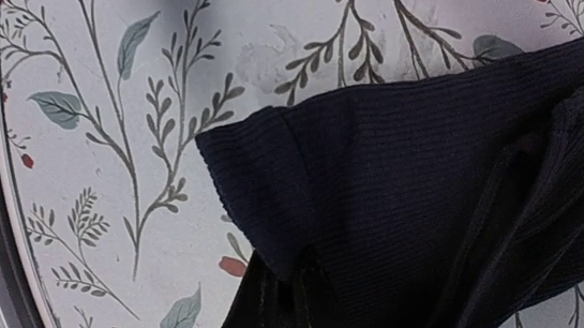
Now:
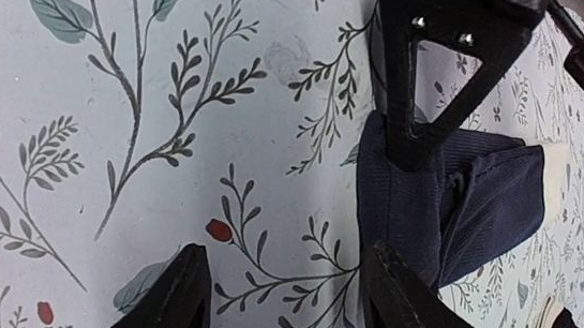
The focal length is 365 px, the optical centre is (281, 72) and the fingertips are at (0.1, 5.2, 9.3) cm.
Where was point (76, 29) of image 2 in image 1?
[72, 115]
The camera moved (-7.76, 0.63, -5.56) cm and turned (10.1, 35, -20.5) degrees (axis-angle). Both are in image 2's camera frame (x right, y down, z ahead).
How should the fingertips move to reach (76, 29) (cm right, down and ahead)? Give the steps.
In image 1: (72, 115)
Lens distortion: large, but it has little effect on this depth
Corrected for the turn = (72, 115) rotated by (-10.1, -35, 20.5) degrees = (-534, 32)
Parallax in x = -534 - 76 = -610 px
Pixels from centre = -534 - 281 = -815 px
Depth = (focal length * move right - pixels from centre * move ahead) / parallax = (365 * (-7.76) - (-815) * (-5.56)) / (-610) = (-2832.4 - 4531.4) / (-610) = -7363.8 / (-610) = 12.1 cm
Right of the camera: about -7.6 cm
Down from the camera: about -1.6 cm
Offset = (right, down, depth) - fingertips = (-7.6, -1.6, 12.1) - (0.1, 5.2, 9.3) = (-7.7, -6.8, 2.8) cm
If I closed now, would that point be between the fingertips? no
